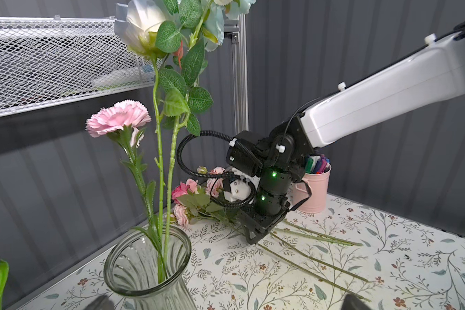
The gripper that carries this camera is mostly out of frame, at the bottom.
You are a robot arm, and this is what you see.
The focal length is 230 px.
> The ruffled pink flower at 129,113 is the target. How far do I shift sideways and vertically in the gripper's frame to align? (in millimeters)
You'd move 114 mm left and 24 mm up.
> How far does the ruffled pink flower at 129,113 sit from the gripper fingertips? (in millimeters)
Distance is 246 mm.
